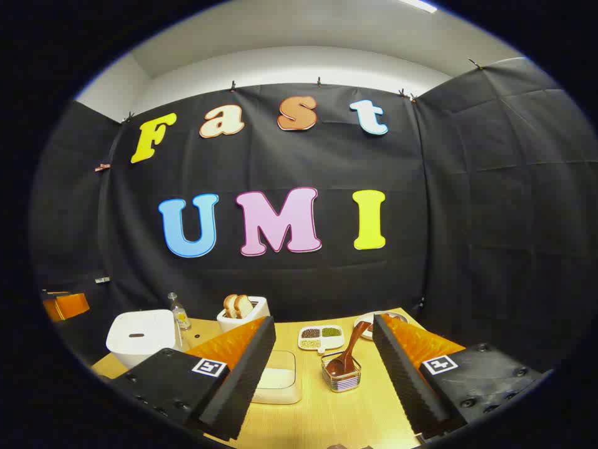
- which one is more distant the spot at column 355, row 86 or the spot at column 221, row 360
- The spot at column 355, row 86 is the more distant one.
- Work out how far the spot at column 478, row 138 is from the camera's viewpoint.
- Maybe 546 mm.
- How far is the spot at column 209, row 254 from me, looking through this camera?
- 808 mm or so.
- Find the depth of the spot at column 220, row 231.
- It's roughly 817 mm from the lens.
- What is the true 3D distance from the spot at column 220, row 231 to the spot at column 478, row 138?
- The distance is about 1287 mm.
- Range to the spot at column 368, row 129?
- Maybe 889 mm.
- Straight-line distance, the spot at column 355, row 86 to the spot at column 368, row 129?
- Somewhere around 389 mm.
